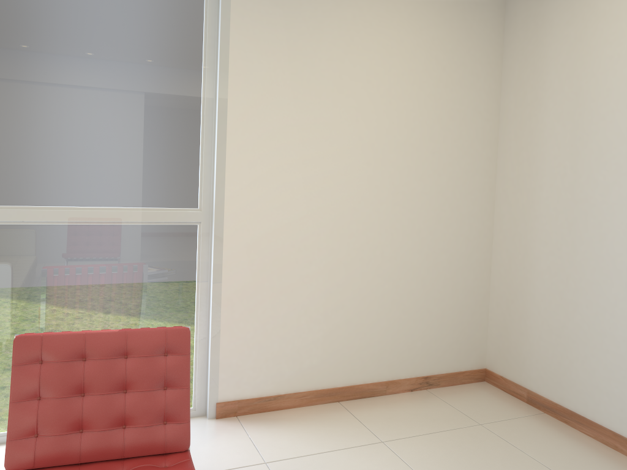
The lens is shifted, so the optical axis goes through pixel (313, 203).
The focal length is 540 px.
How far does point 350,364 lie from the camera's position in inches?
144

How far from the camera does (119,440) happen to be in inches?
85.7

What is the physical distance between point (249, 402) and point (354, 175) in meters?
1.59

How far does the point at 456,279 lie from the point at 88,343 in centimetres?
262

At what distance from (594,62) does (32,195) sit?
3.33 metres

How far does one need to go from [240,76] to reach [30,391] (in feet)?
6.50

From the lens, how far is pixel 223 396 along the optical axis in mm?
3312

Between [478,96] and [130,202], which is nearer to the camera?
[130,202]

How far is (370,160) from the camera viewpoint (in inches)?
142

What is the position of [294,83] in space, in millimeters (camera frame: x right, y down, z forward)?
(-120, -744, 3374)

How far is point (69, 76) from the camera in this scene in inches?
116

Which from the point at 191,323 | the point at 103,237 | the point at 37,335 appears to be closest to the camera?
the point at 37,335

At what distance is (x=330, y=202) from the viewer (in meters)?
3.52

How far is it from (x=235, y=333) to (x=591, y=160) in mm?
2410

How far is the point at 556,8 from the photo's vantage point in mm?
3557

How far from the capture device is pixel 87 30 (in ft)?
9.70

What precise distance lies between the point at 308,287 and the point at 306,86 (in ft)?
4.19

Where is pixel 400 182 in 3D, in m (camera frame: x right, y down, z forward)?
(0.59, -0.14, 3.72)

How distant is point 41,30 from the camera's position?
9.41 ft

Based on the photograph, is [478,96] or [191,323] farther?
[478,96]

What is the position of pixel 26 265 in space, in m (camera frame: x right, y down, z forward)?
(-1.54, 0.34, 2.91)

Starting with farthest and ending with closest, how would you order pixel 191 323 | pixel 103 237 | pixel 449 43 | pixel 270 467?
pixel 449 43 > pixel 191 323 > pixel 103 237 > pixel 270 467

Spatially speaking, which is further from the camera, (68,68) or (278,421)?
(278,421)
